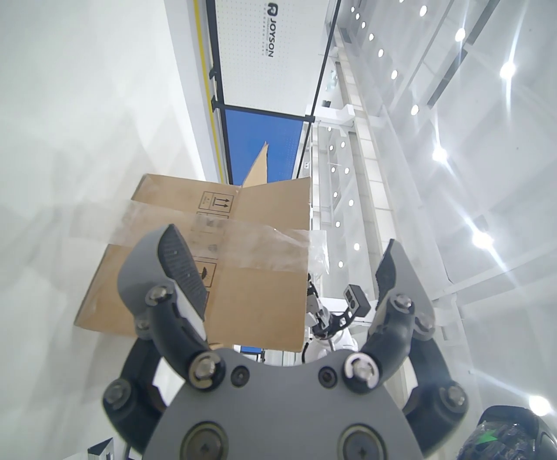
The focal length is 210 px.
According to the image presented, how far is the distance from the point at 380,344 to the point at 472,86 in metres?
6.617

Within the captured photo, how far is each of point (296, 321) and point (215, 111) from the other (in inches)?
107.39

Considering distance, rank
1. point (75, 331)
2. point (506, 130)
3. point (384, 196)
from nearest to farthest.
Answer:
point (75, 331) → point (506, 130) → point (384, 196)

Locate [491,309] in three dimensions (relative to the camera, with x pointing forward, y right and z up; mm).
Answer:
(3782, 4082, -1571)

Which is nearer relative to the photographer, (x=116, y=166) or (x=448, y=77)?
(x=116, y=166)

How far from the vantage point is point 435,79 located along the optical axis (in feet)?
16.052

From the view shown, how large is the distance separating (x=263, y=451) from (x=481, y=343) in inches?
234.57

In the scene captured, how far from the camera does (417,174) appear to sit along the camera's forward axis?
18.732 feet

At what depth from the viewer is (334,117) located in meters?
6.898

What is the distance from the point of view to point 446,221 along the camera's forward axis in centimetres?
498.9

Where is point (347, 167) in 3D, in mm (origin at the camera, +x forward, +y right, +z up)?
(7459, 2282, 2227)

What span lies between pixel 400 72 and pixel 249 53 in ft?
20.384

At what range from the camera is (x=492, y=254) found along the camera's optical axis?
13.028 feet

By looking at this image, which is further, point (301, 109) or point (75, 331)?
point (301, 109)

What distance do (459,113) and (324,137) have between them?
184.00 inches

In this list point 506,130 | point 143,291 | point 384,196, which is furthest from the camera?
point 384,196

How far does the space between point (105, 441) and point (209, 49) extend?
8.812 feet

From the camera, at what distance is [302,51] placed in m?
1.840

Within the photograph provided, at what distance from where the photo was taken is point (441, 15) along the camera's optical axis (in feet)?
14.365

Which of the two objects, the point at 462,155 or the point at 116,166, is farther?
the point at 462,155

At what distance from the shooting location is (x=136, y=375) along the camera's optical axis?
0.220ft

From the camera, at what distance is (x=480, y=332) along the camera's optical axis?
3923 mm

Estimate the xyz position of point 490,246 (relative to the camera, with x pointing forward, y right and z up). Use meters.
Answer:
(4.028, 4.250, -0.352)
